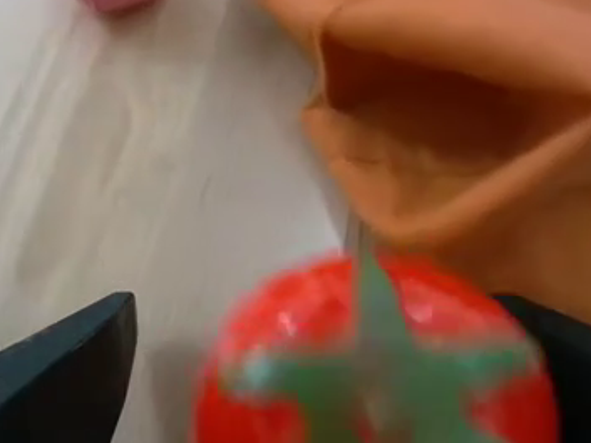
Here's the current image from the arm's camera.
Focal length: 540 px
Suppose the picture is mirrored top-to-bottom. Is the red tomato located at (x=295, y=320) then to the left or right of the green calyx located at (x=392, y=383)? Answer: left
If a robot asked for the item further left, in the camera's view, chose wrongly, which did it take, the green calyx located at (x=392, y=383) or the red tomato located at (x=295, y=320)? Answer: the green calyx
